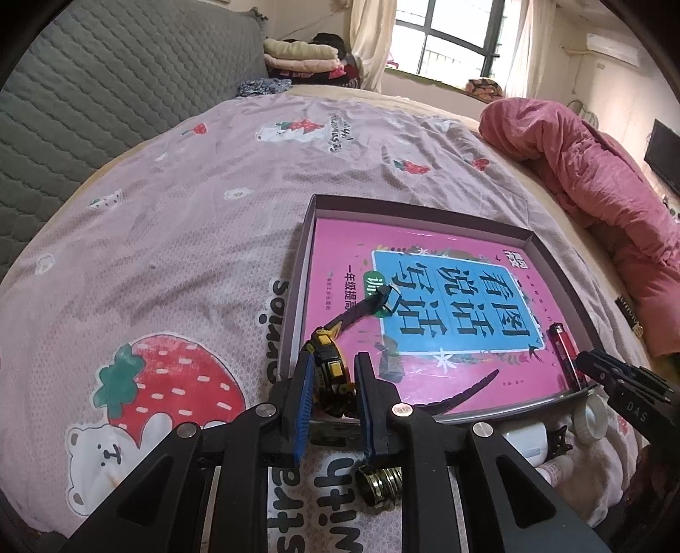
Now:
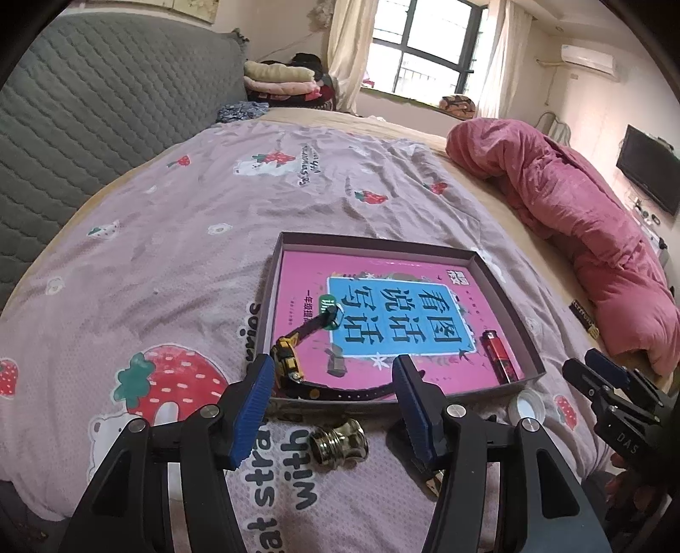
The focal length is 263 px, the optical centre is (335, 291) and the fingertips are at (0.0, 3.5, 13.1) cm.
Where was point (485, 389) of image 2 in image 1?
[555, 394]
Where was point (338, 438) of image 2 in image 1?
[398, 474]
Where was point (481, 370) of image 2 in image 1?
[551, 371]
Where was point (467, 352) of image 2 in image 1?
[536, 348]
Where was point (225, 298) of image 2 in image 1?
[241, 273]
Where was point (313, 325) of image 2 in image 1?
[359, 311]
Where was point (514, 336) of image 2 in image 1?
[580, 331]
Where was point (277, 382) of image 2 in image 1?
[315, 395]
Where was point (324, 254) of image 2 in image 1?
[365, 223]
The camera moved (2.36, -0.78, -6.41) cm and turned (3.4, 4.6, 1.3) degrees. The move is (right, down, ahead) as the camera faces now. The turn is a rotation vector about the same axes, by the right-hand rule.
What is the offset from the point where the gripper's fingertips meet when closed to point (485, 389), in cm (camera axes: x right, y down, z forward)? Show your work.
Same point in image 1: (555, 394)
Lens distortion: too large to triangulate
Depth by eye ≈ 19.3 cm
Right of the camera ≈ 13.3 cm
Down from the camera ≈ 8.6 cm
Offset = (right, down, depth) - fingertips = (13.3, 8.6, 19.3) - (0.0, 3.5, 13.1) = (13.3, 5.1, 6.2) cm
Is that point where the fingertips would close? no
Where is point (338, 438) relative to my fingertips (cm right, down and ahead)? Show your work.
Same point in image 1: (398, 474)
Lens distortion: too large to triangulate
Depth by eye ≈ 16.2 cm
Right of the camera ≈ 0.2 cm
Down from the camera ≈ 10.2 cm
Offset = (right, down, depth) - fingertips = (0.2, 10.2, 16.2) - (0.0, 3.5, 13.1) = (0.2, 6.7, 3.1) cm
Is that point where the fingertips would close? no
